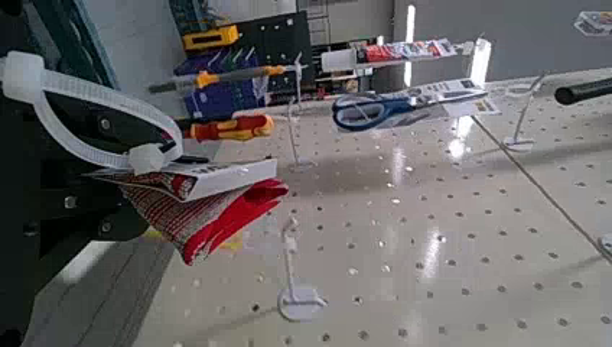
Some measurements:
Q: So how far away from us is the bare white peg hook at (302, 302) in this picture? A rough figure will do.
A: about 260 mm
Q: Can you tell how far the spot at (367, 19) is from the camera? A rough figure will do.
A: about 4722 mm
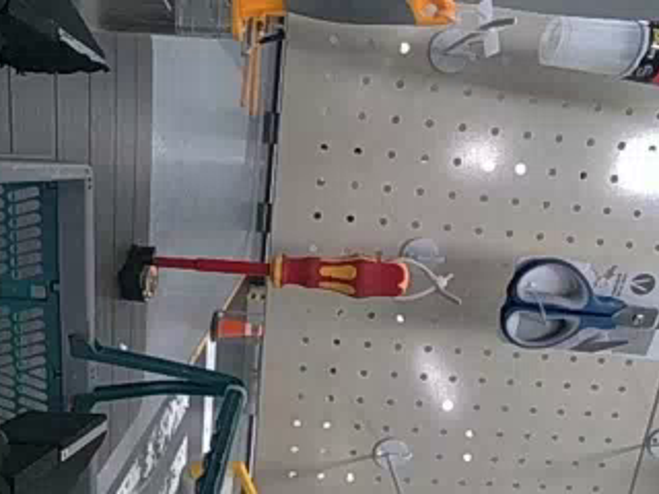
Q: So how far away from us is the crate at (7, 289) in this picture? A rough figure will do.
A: about 298 mm
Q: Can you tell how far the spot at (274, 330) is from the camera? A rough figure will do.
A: about 412 mm
